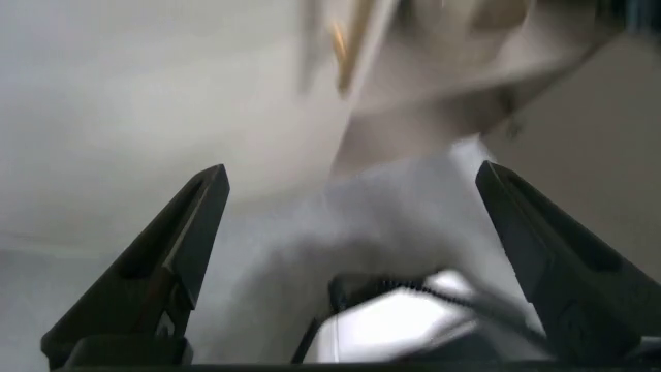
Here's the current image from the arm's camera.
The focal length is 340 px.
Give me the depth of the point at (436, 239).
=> 0.809 m
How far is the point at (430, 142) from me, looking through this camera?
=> 0.721 m
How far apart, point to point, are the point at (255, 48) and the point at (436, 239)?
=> 0.700 m
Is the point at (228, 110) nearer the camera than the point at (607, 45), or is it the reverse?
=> the point at (228, 110)
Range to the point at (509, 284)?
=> 0.797 m
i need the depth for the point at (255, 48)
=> 0.215 m
